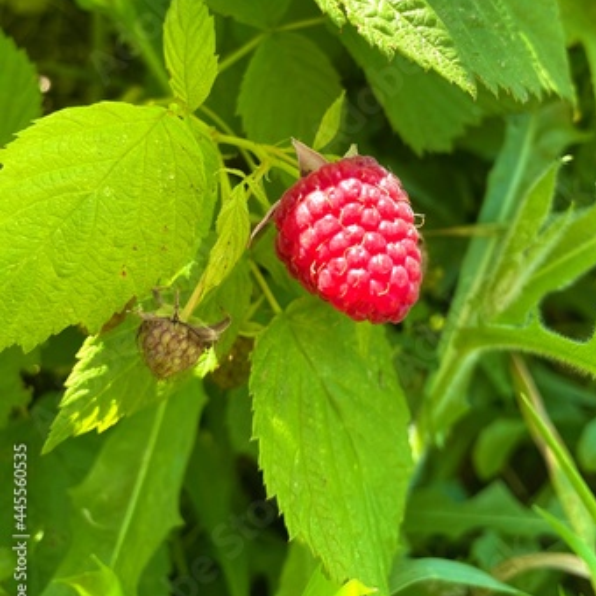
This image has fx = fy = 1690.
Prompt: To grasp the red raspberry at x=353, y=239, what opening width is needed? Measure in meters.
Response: 0.017 m.

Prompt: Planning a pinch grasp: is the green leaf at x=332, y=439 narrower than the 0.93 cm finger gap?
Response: No.

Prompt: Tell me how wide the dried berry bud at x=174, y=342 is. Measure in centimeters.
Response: 1.1 cm.

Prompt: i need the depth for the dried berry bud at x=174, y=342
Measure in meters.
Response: 0.213 m.

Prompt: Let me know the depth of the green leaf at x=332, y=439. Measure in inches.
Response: 9.0 in.

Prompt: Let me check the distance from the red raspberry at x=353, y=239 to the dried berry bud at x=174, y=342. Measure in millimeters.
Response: 26 mm.

